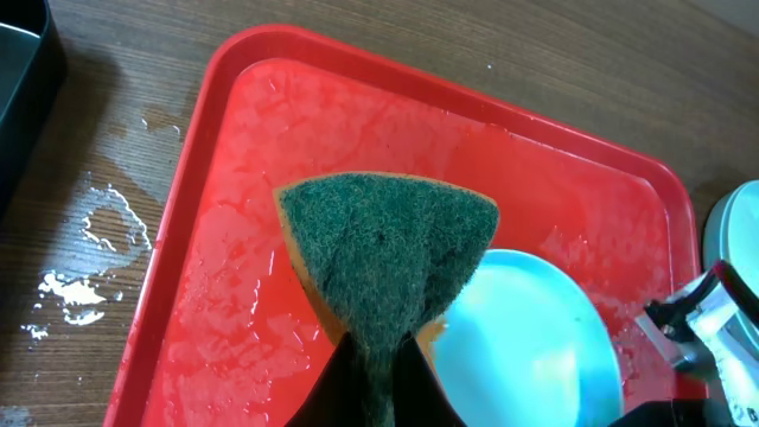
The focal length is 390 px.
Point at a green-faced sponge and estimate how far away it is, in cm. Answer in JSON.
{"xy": [386, 248], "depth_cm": 9.4}
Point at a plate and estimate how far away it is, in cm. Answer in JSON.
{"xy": [535, 344], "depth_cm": 27.5}
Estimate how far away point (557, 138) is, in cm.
30.8
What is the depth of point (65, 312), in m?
0.184
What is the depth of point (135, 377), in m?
0.179
